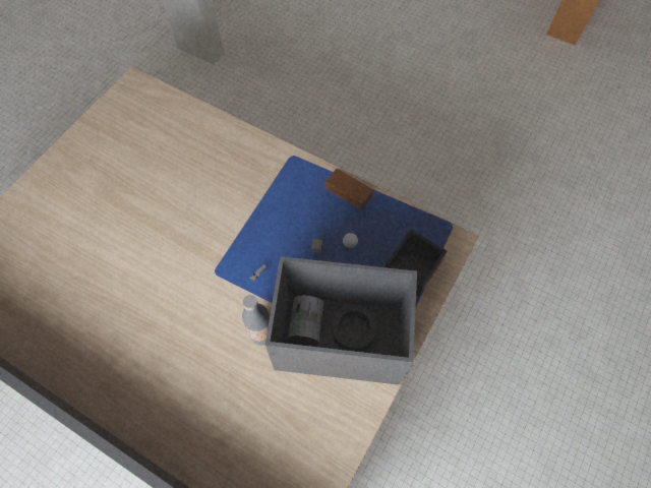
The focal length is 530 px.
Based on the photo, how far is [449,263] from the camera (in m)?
1.406

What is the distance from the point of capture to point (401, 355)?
1215 mm

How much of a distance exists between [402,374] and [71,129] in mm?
1202

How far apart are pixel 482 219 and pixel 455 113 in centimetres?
55.7

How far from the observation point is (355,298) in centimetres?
132.3

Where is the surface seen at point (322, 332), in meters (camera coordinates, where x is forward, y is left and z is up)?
(1.318, 0.006, -0.220)

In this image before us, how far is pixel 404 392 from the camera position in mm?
1895

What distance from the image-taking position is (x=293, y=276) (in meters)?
1.240

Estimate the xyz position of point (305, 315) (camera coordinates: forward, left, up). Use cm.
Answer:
(126.1, 4.7, -16.9)

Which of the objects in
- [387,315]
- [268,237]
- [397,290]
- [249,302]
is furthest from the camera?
[268,237]

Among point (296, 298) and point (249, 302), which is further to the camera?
point (296, 298)

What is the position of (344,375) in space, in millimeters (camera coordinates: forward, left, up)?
(1244, -44, -307)

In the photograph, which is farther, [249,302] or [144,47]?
[144,47]

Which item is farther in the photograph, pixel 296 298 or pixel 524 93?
pixel 524 93

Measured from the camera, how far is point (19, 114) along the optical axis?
2449 millimetres

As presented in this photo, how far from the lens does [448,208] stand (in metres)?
2.229

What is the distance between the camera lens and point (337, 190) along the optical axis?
1.475 meters

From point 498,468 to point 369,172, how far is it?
1245 millimetres

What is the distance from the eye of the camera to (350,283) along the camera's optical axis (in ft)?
4.063

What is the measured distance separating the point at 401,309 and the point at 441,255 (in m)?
0.171

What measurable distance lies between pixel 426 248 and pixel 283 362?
478 mm

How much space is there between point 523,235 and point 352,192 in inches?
40.43

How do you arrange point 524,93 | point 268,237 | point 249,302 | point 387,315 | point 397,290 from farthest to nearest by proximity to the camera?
1. point 524,93
2. point 268,237
3. point 387,315
4. point 397,290
5. point 249,302
